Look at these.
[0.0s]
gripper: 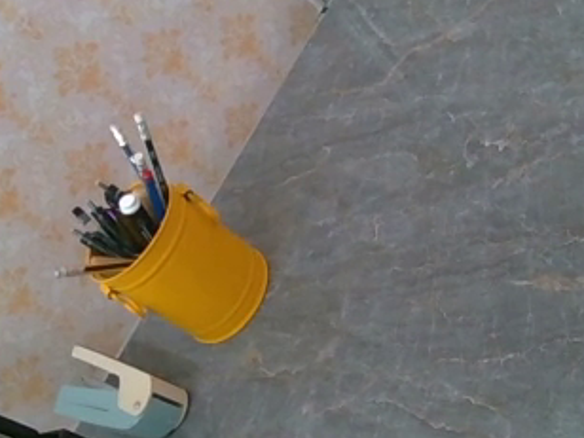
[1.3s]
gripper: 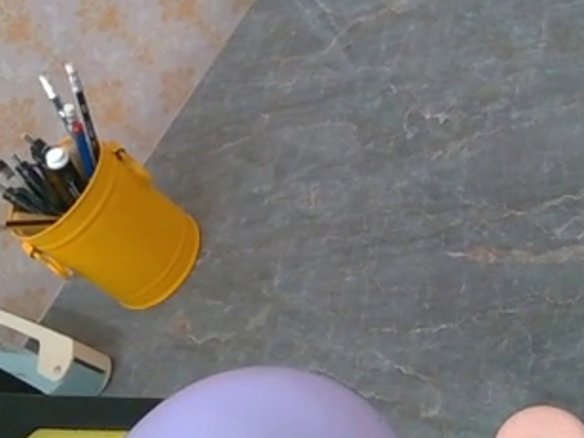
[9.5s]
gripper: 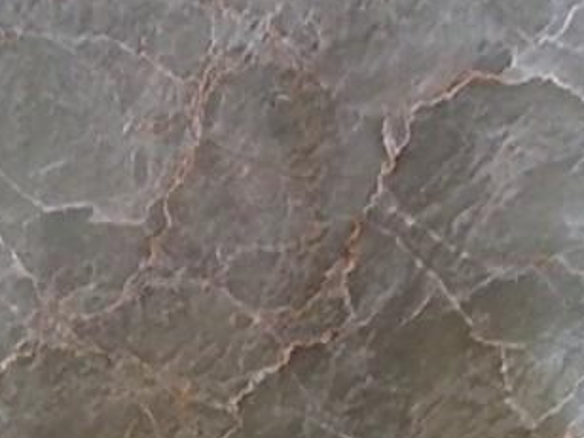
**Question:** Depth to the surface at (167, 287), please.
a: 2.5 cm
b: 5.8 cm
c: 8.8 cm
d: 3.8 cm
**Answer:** c: 8.8 cm

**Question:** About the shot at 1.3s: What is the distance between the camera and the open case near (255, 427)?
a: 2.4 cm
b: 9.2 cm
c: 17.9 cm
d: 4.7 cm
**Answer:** b: 9.2 cm

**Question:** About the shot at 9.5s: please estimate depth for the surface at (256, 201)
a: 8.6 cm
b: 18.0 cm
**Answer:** a: 8.6 cm

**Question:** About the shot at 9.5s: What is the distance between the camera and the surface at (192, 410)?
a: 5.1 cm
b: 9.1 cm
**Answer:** b: 9.1 cm

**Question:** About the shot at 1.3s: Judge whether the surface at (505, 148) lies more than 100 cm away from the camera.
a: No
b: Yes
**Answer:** a: No

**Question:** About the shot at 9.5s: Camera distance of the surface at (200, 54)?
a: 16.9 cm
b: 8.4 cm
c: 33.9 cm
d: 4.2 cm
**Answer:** b: 8.4 cm

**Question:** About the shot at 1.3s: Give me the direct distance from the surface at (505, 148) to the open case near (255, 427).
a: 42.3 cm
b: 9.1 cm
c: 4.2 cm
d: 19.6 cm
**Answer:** a: 42.3 cm

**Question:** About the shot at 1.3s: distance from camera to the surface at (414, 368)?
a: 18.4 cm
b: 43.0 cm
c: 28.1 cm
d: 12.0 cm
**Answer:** b: 43.0 cm

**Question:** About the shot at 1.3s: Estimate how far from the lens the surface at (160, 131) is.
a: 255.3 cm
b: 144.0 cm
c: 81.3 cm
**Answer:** c: 81.3 cm

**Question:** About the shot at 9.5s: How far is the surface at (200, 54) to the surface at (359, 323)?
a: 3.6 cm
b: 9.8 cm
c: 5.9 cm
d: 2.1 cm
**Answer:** a: 3.6 cm

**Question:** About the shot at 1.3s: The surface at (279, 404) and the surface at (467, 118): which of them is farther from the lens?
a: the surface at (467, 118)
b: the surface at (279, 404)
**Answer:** a: the surface at (467, 118)

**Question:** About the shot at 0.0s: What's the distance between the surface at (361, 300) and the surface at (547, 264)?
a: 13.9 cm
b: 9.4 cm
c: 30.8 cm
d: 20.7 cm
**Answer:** a: 13.9 cm

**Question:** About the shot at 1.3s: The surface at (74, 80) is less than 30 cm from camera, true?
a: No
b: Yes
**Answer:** a: No

